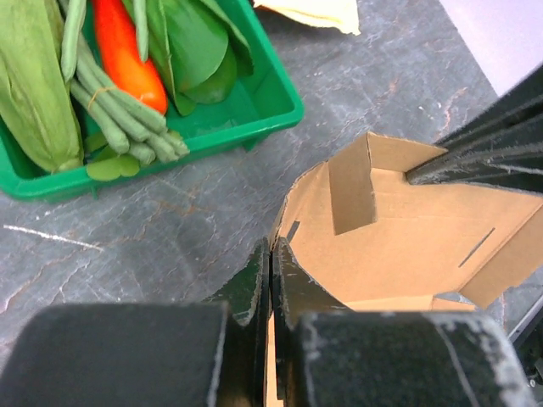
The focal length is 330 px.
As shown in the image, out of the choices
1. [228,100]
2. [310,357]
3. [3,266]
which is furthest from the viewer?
[228,100]

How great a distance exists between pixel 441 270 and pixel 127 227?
0.876ft

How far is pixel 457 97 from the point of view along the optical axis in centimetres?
55.6

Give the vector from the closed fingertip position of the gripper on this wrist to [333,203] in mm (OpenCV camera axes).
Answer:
(30, -20, 14)

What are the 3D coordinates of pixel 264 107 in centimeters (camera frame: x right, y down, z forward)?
(-1.3, -10.3, 35.3)

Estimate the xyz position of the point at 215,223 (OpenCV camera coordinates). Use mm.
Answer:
(-57, 18, 312)

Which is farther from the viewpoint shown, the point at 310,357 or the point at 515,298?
the point at 515,298

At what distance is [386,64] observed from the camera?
504 millimetres

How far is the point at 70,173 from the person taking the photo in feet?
0.71

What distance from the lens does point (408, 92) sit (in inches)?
19.81

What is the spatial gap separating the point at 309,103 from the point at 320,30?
0.13 metres

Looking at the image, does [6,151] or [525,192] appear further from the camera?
[6,151]

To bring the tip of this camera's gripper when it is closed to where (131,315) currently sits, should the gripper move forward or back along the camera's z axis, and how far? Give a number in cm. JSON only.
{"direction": "back", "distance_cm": 11.6}

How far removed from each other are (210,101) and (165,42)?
77 mm

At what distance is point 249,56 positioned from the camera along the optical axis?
314 millimetres

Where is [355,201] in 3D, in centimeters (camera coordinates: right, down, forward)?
(3.5, -0.1, 14.9)

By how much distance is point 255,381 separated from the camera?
63mm

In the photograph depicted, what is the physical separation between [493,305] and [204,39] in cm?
46.2

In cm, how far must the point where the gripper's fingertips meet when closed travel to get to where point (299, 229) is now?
3.4

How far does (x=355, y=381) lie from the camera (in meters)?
0.03

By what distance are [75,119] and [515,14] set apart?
2.360 ft

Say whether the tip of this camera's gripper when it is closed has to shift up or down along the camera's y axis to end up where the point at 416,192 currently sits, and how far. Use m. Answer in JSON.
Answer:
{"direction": "up", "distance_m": 0.026}

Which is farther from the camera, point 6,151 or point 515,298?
point 515,298

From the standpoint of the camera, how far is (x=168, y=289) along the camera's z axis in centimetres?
27.7

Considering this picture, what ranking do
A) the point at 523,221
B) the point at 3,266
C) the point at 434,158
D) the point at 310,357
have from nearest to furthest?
the point at 310,357
the point at 434,158
the point at 3,266
the point at 523,221

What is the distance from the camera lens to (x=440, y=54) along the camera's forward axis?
58.0cm

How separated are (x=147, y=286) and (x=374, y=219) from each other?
20.6 cm
